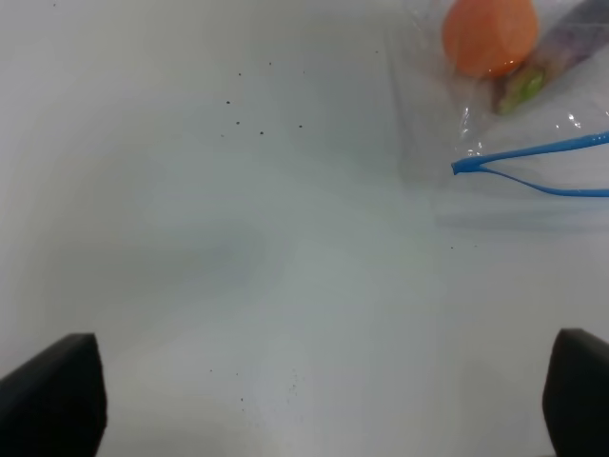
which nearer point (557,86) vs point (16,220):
point (16,220)
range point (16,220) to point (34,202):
2 centimeters
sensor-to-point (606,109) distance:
51 centimeters
